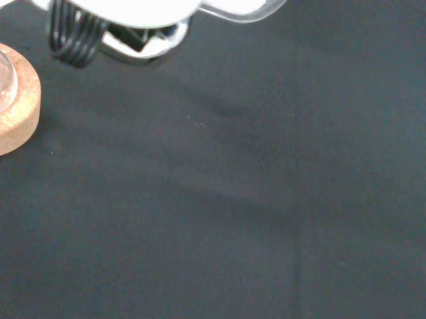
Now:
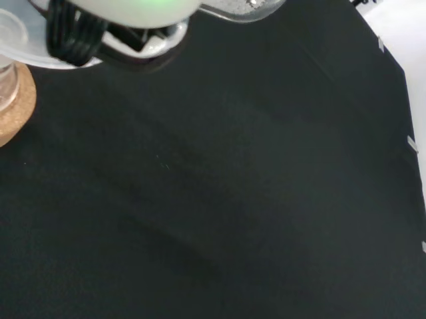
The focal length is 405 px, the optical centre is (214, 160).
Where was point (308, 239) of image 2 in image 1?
[393, 167]
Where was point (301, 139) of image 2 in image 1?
[360, 62]
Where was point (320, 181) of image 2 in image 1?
[395, 102]
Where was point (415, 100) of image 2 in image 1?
out of view
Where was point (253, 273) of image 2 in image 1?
[330, 215]
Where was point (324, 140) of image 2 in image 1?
[390, 57]
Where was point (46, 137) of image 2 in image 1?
[68, 124]
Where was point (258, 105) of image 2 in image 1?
[297, 39]
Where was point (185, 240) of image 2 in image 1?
[239, 194]
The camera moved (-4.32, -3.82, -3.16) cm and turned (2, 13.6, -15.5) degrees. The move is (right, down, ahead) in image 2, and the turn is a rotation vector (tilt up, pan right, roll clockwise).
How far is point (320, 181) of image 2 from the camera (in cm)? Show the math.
Match in image 1: (395, 102)
Lens distortion: small
With the camera's turn undone = (395, 102) rotated by (-2, -13.6, 15.5) degrees = (296, 154)
Disparity in y = 154 − 181 = -27 px
Pixels from centre = 154 − 160 = -6 px
Depth = (focal length × move down − pixels from centre × move ahead) ÷ disparity = (405 × (-3.82) − (-6) × (-3.16)) ÷ (-27) = (-1547.1 − 18.96) ÷ (-27) = -1566.06 ÷ (-27) = 58.0 cm
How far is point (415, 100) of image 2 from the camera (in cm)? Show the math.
Match in image 1: out of view, so can't triangulate
Depth by eye ≈ 100.3 cm
